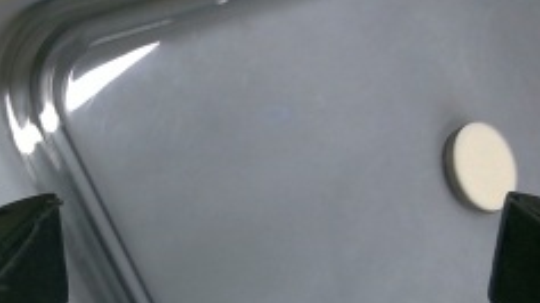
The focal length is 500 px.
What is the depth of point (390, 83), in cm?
18.3
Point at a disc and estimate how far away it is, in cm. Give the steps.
Position in the image: (481, 165)
Edges: (465, 124), (494, 210)
Size in the image = sqrt((494 - 465)**2 + (210 - 124)**2) = 91 px
Actual size ~ 3.5 cm
Distance from the camera = focal length * actual size / size in the image = 500 * 3.5 / 91 = 19.2 cm
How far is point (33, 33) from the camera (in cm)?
12.8
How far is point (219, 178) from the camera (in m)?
0.145
